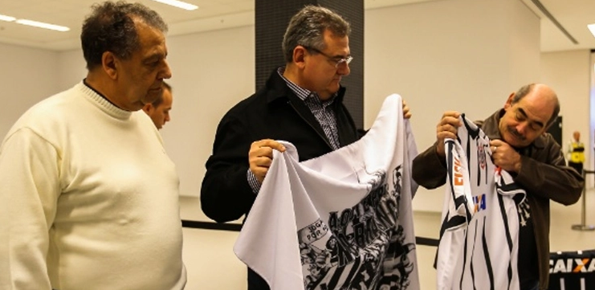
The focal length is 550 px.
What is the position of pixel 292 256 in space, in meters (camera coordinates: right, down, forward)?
(-0.01, 0.30, 1.48)

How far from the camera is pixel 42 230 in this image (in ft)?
4.39

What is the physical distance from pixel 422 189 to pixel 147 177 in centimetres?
762

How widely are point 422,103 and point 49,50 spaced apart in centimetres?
1002

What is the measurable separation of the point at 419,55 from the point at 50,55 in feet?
32.5

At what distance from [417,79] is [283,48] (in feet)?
23.3

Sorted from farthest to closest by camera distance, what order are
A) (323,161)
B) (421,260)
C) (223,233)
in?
(223,233) > (421,260) > (323,161)

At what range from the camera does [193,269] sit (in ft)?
17.1

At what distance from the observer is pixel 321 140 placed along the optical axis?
1765 mm

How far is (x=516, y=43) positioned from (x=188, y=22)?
5.84m

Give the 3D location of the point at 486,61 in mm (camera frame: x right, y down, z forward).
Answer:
(2800, -1239, 8132)

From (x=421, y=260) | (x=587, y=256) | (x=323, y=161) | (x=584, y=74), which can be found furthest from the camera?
(x=584, y=74)

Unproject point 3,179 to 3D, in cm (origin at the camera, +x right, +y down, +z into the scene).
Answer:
(-71, 8, 133)

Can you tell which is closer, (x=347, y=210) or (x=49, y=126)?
(x=49, y=126)

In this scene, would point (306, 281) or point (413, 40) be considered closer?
point (306, 281)

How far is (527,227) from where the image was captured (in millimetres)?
2009

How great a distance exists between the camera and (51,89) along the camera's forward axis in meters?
14.1

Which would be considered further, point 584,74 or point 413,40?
point 584,74

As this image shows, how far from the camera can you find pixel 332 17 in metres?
1.73

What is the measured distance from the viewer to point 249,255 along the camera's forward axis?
1511 mm

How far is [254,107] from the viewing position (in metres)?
1.75

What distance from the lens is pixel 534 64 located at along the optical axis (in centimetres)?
928

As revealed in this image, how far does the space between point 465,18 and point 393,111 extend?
695cm
